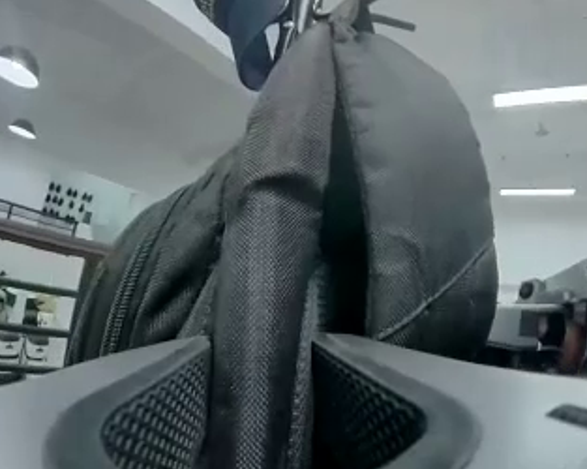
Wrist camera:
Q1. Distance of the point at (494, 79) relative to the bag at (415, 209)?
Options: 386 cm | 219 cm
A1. 386 cm

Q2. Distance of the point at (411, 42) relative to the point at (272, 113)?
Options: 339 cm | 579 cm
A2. 339 cm

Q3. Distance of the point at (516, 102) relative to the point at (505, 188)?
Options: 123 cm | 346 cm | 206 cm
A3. 346 cm

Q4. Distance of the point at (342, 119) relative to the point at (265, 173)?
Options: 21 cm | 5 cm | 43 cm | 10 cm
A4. 5 cm

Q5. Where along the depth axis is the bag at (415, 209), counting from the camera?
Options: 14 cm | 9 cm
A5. 14 cm

